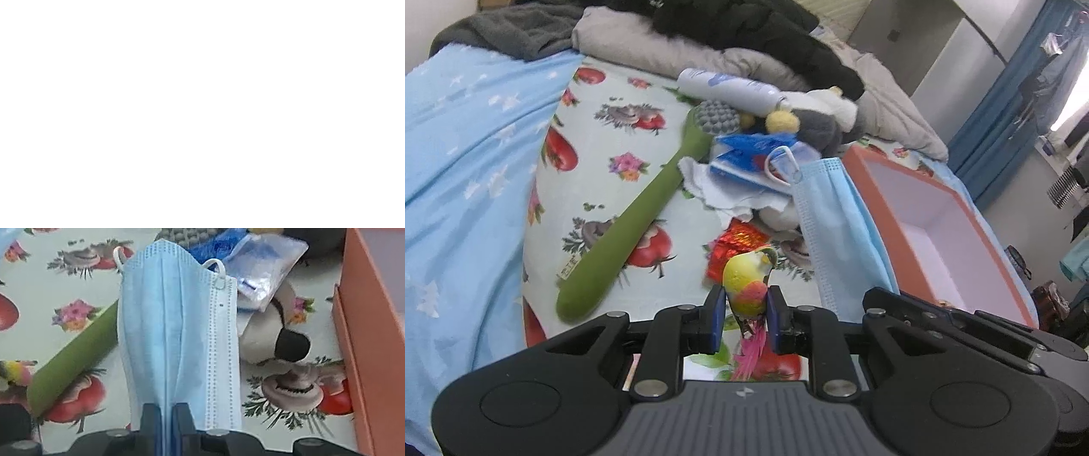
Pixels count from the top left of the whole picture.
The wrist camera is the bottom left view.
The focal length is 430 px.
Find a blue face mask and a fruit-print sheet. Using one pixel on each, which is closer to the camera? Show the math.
Blue face mask: pixel (178, 334), depth ≈ 17.2 cm
Fruit-print sheet: pixel (73, 266), depth ≈ 59.7 cm
Comparison: 17.2 < 59.7
Answer: blue face mask
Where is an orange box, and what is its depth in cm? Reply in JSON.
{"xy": [373, 359], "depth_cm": 30.8}
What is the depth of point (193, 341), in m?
0.173
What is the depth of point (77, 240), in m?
0.656
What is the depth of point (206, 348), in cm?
17.3
